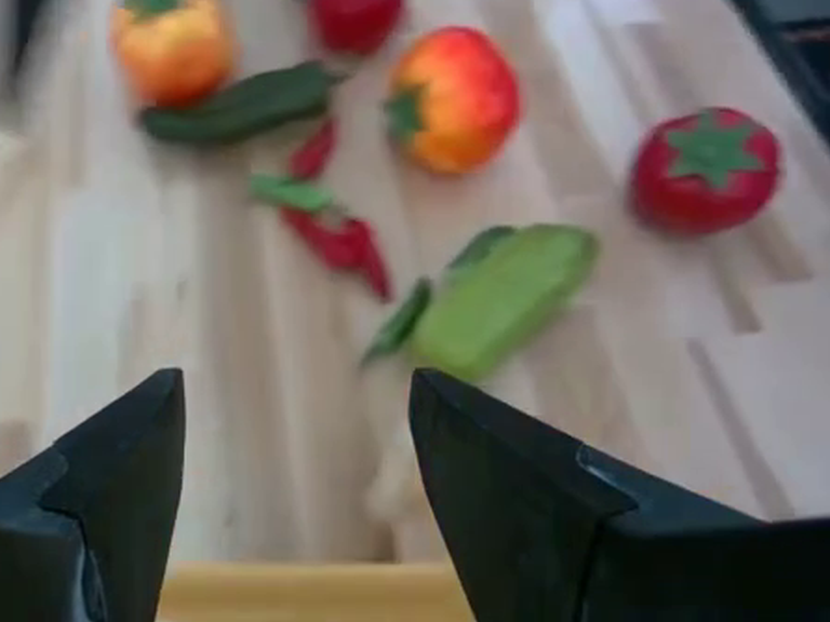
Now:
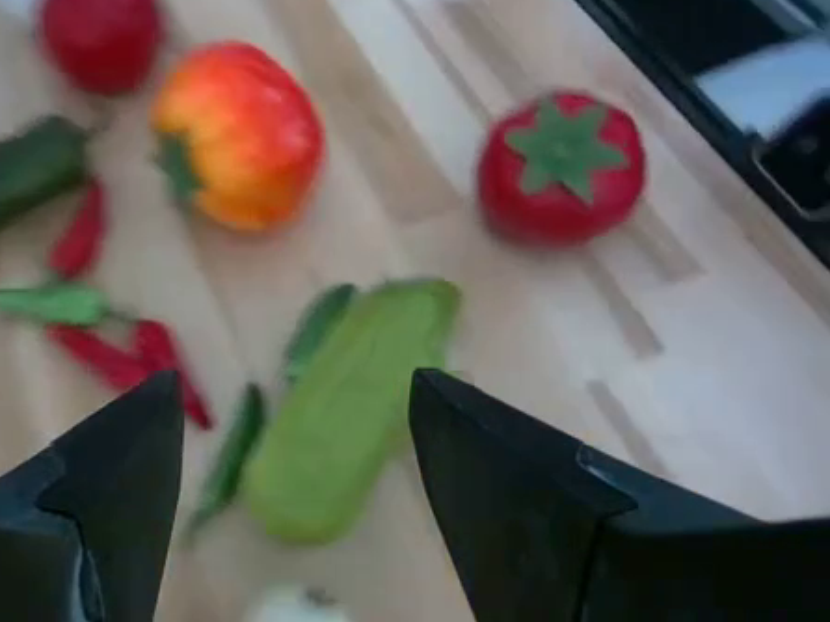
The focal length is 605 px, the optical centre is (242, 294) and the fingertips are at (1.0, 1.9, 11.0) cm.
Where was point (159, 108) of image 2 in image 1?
[400, 68]
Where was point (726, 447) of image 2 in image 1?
[797, 414]
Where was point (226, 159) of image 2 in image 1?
[445, 112]
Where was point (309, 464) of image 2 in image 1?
[462, 329]
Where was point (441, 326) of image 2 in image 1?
[581, 256]
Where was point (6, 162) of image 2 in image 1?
[278, 87]
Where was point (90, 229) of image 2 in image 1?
[323, 146]
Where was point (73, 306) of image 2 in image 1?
[303, 197]
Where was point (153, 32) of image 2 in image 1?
[395, 13]
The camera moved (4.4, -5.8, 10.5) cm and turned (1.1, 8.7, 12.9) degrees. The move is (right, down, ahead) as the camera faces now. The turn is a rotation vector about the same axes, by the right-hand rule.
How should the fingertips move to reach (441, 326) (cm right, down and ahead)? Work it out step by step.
In image 1: (581, 256)
Lens distortion: small
With the camera's turn undone = (581, 256) rotated by (-1.1, -8.7, -12.9) degrees = (455, 210)
Shift in y = 210 - 326 = -116 px
Pixels from centre = 210 - 294 = -84 px
Depth = (focal length · move down - pixels from centre · move ahead) / shift = (605 · (-5.8) - (-84) · 10.5) / (-116) = (-3509 - (-882)) / (-116) = -2627 / (-116) = 22.6 cm
Right of the camera = (x - centre x) · depth / focal length = (441 - 242) · 22.6 / 605 = 7.4 cm
Down from the camera = (y - centre y) · depth / focal length = (326 - 294) · 22.6 / 605 = 1.2 cm
From the fingertips = (right, down, depth) - fingertips = (7.4, 1.2, 22.6) - (1.0, 1.9, 11.0) = (6.4, -0.7, 11.6) cm
Between the fingers? no
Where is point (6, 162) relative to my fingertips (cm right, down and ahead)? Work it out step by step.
In image 1: (278, 87)
Lens distortion: small
With the camera's turn undone = (278, 87) rotated by (-1.1, -8.7, -12.9) degrees = (141, 106)
Shift in x = 141 - 6 = 135 px
Pixels from centre = 141 - 242 = -101 px
Depth = (focal length · move right - pixels from centre · move ahead) / shift = (605 · 4.4 - (-101) · 10.5) / 135 = (2662 - (-1060.5)) / 135 = 3722.5 / 135 = 27.6 cm
Right of the camera = (x - centre x) · depth / focal length = (6 - 242) · 27.6 / 605 = -10.8 cm
Down from the camera = (y - centre y) · depth / focal length = (162 - 294) · 27.6 / 605 = -6.0 cm
From the fingertips = (right, down, depth) - fingertips = (-10.8, -6.0, 27.6) - (1.0, 1.9, 11.0) = (-11.8, -7.9, 16.6) cm
Between the fingers? no
